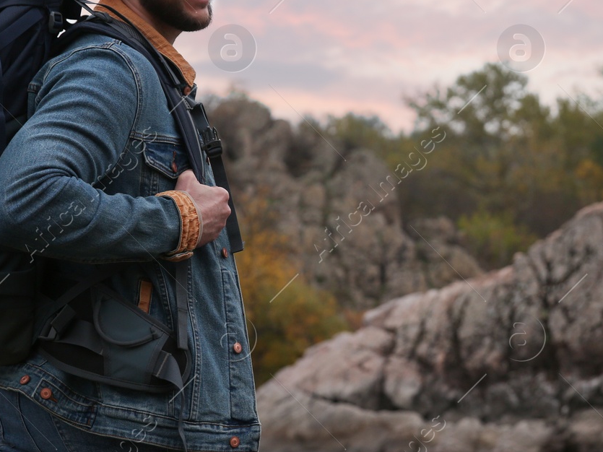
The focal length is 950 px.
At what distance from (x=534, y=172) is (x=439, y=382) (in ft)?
106

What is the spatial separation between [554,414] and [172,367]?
13.1m

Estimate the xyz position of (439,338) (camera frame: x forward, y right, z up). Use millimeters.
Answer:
(16065, 2341, -1904)

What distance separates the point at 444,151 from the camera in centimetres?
5063

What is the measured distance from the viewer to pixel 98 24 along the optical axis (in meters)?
2.21

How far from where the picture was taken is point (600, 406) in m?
13.8

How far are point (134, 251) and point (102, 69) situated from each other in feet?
1.34

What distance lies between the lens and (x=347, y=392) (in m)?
16.2

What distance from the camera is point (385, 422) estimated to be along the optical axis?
15.5 metres

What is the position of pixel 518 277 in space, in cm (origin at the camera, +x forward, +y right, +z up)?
(1538, 356, -85)

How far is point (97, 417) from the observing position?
82.5 inches

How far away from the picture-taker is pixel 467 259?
4011 centimetres

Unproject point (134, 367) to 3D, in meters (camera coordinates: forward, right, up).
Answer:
(2.06, -0.35, -0.30)

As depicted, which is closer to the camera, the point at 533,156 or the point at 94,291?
the point at 94,291

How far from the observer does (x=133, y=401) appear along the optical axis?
209 centimetres

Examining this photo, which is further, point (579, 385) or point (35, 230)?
point (579, 385)

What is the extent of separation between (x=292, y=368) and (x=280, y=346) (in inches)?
250

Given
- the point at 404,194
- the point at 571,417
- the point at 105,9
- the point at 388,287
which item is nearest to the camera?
the point at 105,9

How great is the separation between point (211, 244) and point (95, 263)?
31cm

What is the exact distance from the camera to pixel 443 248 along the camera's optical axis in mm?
41071

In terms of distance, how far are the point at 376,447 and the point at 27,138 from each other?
13935mm

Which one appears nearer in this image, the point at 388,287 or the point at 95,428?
the point at 95,428

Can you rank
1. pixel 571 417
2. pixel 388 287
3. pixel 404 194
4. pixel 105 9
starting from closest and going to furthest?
pixel 105 9
pixel 571 417
pixel 388 287
pixel 404 194
